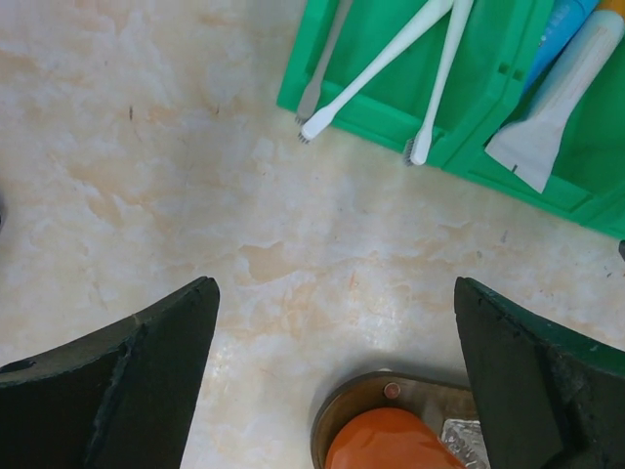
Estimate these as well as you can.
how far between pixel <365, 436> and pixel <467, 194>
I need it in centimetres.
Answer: about 19.0 centimetres
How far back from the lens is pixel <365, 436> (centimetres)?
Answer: about 26.4 centimetres
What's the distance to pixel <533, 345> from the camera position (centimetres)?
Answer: about 8.7 centimetres
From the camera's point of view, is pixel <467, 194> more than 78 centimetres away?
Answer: no
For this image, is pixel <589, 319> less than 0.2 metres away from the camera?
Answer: no
